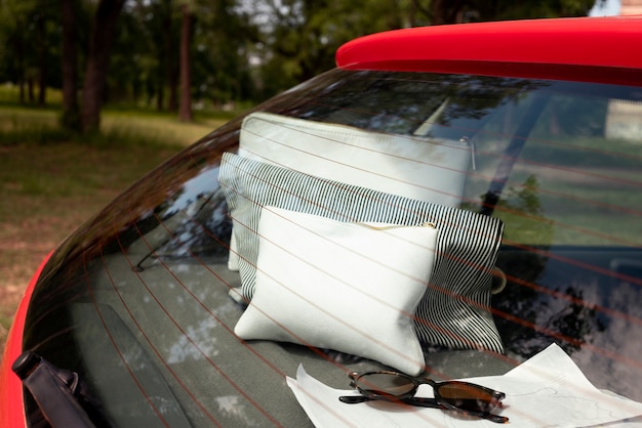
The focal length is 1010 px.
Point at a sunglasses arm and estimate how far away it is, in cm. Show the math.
Pixel: (406, 400)
Edge pixels: (338, 397), (443, 408)
Size in the image = √((443 - 338)² + (408 - 397)²) = 106 px
Actual size ≈ 9.6 cm
Depth = focal length · actual size / size in the image = 1010 · 9.6 / 106 = 91.5 cm
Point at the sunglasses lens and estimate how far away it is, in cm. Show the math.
Pixel: (385, 384)
Edge pixels: (354, 382), (413, 386)
Size in the image = √((413 - 354)² + (386 - 382)²) = 59 px
Actual size ≈ 5.5 cm
Depth = focal length · actual size / size in the image = 1010 · 5.5 / 59 = 94.2 cm
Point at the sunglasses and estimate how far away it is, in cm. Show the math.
Pixel: (410, 385)
Edge pixels: (351, 383), (500, 403)
Size in the image = √((500 - 351)² + (403 - 383)²) = 150 px
Actual size ≈ 13.9 cm
Depth = focal length · actual size / size in the image = 1010 · 13.9 / 150 = 93.6 cm
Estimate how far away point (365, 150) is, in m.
1.077
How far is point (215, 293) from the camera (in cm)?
103.5
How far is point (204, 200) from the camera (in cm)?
114.5
